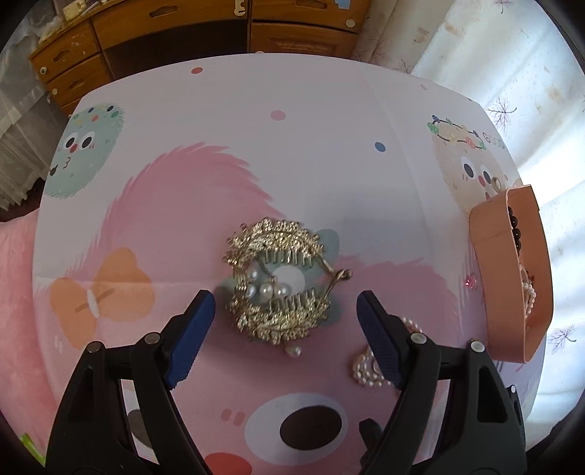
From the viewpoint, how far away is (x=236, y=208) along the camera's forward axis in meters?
0.143

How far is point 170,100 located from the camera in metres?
0.166

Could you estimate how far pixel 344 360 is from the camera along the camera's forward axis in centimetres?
12.2

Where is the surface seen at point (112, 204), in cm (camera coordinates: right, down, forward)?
(-13.2, -1.9, 13.2)

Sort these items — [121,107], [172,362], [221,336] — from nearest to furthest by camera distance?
[172,362] → [221,336] → [121,107]

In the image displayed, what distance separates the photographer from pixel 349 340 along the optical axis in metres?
0.127

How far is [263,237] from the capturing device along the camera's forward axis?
13.6 cm

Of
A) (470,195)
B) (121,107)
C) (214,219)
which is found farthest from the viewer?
(470,195)

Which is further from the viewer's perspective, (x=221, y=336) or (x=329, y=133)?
(x=329, y=133)

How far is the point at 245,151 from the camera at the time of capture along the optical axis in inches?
6.19

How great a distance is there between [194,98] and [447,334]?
0.302 m

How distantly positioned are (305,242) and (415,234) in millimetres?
90

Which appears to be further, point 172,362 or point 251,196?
point 251,196

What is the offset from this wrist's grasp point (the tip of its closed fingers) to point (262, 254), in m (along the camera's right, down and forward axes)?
(-0.014, -0.019, 0.005)

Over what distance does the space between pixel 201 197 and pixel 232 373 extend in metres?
0.115

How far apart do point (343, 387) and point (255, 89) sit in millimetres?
250

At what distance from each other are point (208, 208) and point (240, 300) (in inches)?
2.48

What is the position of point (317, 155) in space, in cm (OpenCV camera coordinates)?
(2.3, -5.6, 16.4)

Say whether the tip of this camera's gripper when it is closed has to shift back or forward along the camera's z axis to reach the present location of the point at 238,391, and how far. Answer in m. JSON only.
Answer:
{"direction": "back", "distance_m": 0.022}

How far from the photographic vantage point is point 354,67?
0.708ft

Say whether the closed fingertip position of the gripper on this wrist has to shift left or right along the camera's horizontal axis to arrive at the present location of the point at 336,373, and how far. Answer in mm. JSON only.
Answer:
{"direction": "right", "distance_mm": 32}

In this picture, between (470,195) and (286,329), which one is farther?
(470,195)

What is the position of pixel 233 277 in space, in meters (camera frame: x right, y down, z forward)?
(-0.032, 0.029, 0.130)

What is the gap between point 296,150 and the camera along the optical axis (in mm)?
163

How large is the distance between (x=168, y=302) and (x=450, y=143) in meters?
0.316

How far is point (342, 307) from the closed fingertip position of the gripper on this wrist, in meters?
0.038

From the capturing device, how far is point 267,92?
18.0cm
